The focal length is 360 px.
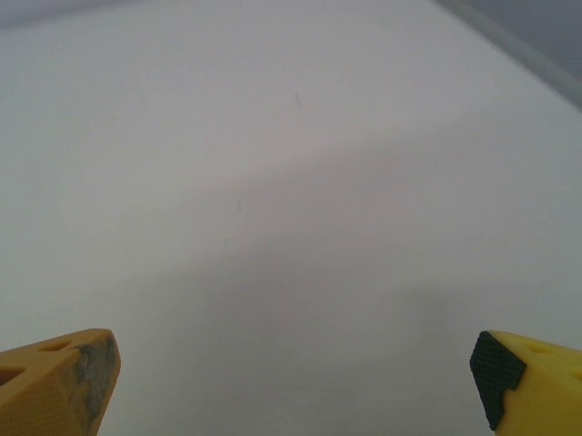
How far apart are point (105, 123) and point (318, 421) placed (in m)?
0.228

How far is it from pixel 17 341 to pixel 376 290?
0.160 m

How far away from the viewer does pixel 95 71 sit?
11.34 inches

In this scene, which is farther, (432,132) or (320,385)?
(432,132)

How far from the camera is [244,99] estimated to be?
248 millimetres

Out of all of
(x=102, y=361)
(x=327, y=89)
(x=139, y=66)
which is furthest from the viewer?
(x=139, y=66)

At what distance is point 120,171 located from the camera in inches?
8.46

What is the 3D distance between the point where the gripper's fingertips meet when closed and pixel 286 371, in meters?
0.052

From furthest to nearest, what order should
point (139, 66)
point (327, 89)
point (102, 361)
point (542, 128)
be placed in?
point (139, 66)
point (327, 89)
point (542, 128)
point (102, 361)

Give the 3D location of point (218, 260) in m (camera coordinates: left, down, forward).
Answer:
(0.036, 0.021, 0.172)

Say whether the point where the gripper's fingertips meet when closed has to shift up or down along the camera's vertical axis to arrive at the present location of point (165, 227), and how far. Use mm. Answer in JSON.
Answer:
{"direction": "up", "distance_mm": 30}

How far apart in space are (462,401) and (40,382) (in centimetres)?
13.1

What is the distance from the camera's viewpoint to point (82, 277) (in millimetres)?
173

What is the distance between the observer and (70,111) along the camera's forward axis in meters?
0.257

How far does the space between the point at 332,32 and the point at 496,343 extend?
0.912 ft

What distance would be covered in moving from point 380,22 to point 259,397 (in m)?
0.296

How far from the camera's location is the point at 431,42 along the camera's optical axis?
27.1cm

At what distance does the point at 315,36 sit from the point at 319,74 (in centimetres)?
5.6

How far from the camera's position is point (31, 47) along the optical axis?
1.056ft

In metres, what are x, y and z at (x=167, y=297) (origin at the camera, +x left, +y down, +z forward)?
(0.057, 0.037, 0.162)

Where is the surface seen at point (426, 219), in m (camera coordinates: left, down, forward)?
(-0.066, 0.001, 0.176)

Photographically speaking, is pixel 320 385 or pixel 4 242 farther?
pixel 4 242

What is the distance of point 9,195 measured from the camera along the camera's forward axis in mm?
210

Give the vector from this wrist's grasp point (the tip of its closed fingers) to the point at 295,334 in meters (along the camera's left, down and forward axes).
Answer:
(0.000, 0.013, 0.054)

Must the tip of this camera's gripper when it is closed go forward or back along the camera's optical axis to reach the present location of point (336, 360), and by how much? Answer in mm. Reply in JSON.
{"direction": "forward", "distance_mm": 47}

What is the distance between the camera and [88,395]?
0.274ft

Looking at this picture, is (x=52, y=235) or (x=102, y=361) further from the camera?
(x=52, y=235)
